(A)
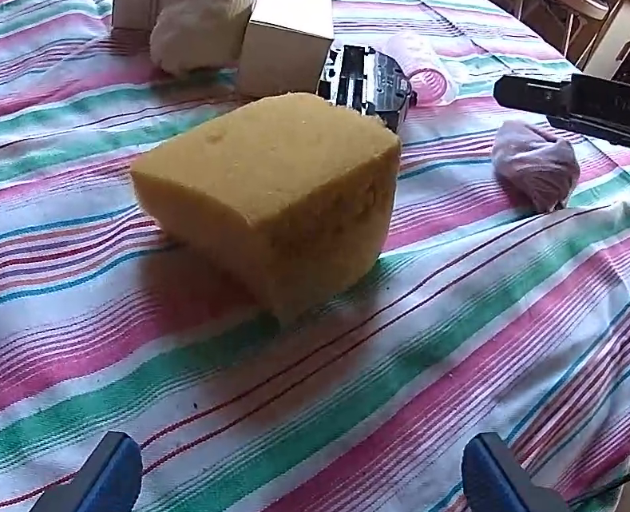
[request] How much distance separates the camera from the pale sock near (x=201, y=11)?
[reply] Approximately 10.2 in.
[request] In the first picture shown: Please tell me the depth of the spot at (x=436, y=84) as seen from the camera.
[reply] Approximately 12.5 in.
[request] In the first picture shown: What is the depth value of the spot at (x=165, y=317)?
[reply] Approximately 6.8 in.
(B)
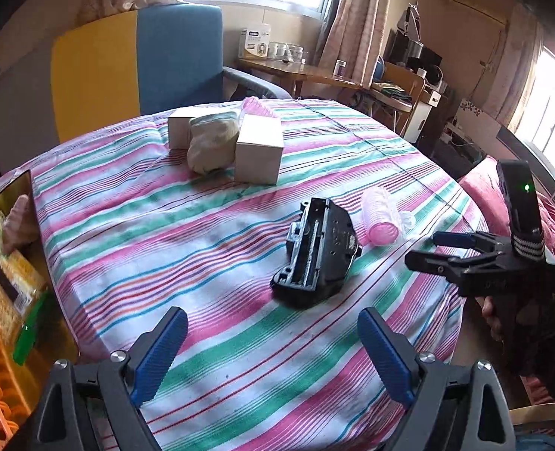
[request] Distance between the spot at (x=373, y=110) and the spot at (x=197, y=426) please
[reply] Approximately 77.2 in.
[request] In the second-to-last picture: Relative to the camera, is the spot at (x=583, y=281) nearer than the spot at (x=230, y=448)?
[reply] Nope.
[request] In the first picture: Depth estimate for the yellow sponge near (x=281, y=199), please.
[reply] Approximately 5.8 in.
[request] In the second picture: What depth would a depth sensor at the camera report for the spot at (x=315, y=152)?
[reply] Approximately 13.4 in.
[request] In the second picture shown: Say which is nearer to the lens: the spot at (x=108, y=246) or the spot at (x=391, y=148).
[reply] The spot at (x=108, y=246).
